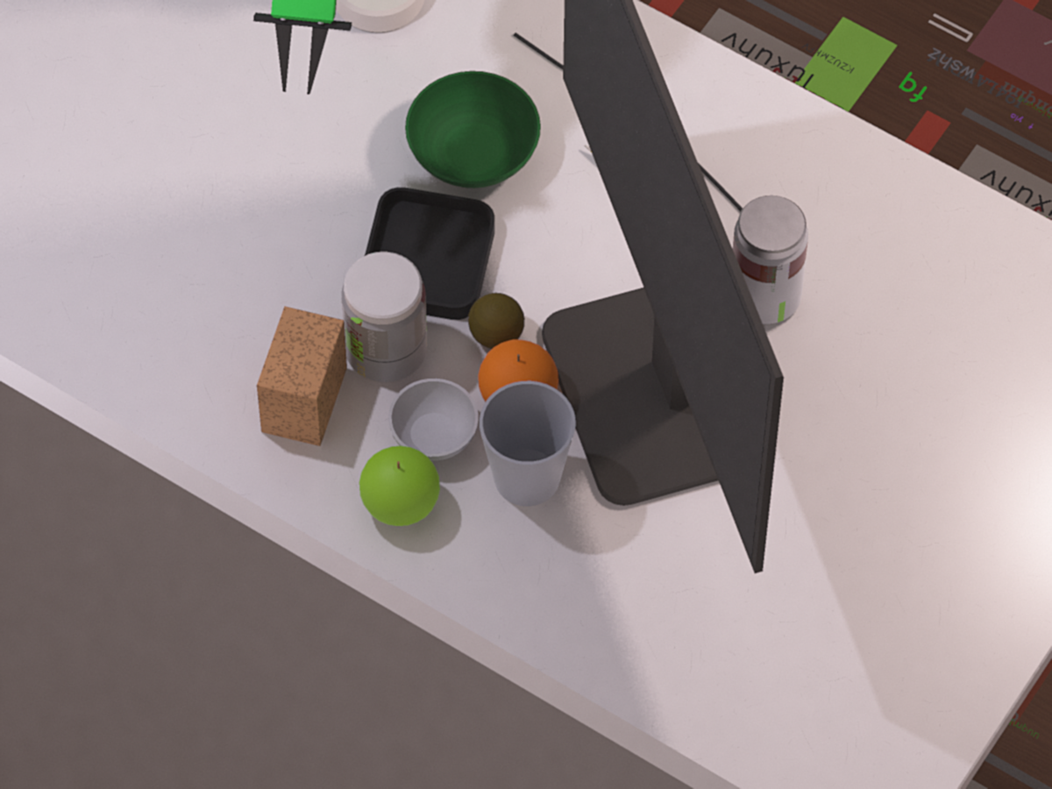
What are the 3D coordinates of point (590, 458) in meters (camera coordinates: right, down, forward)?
(0.061, 0.061, 4.080)

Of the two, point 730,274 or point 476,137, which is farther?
point 476,137

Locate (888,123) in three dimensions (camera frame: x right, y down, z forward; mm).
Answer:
(435, -326, 5212)

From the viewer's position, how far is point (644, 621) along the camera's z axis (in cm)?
400.6

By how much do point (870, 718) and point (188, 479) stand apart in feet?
2.51

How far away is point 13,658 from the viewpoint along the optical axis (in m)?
4.08

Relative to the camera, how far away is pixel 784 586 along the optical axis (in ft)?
13.20

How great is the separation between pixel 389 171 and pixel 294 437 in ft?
1.03

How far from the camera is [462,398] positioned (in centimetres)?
409.5

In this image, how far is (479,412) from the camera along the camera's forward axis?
411.7 cm

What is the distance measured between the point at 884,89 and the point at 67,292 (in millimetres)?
1396

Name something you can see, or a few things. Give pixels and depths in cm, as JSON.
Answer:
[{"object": "jar", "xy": [384, 316], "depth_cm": 403.0}]

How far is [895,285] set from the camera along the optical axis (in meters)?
4.19

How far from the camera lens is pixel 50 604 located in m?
3.91

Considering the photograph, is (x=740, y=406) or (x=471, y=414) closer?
(x=740, y=406)

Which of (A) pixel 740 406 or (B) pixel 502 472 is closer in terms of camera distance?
(A) pixel 740 406

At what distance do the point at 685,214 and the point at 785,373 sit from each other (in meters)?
0.43

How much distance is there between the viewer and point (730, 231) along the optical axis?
4.22 metres
